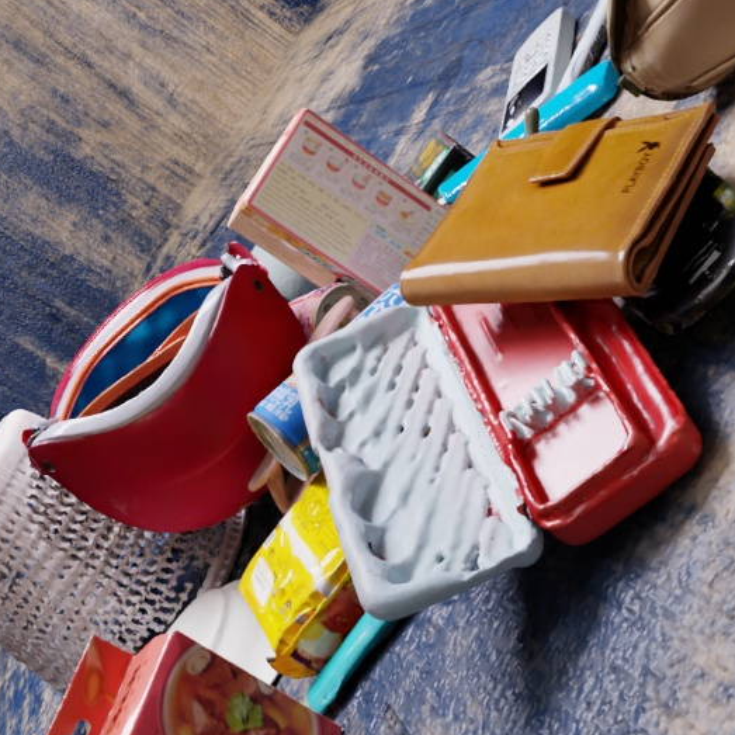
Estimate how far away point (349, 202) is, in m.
0.84
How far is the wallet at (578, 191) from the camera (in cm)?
59.1
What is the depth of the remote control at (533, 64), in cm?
96.7
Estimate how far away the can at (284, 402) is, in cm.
77.0
